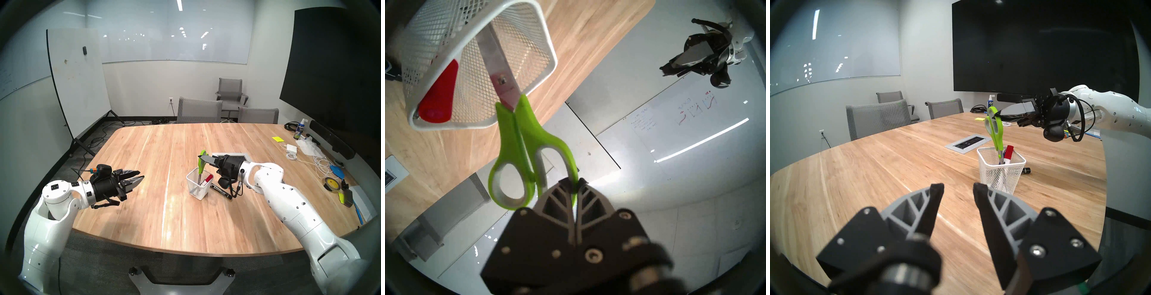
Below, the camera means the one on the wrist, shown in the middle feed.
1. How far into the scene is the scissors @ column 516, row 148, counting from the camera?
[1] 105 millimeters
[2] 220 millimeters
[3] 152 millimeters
[1]
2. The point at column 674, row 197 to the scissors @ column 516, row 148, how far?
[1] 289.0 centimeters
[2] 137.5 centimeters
[1]
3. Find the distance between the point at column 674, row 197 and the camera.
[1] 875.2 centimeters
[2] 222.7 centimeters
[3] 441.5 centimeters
[2]
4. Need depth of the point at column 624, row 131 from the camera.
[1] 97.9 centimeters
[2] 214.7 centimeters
[2]
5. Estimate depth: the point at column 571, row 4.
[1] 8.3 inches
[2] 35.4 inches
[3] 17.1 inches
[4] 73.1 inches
[1]
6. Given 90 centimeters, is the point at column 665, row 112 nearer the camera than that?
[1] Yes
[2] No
[2]
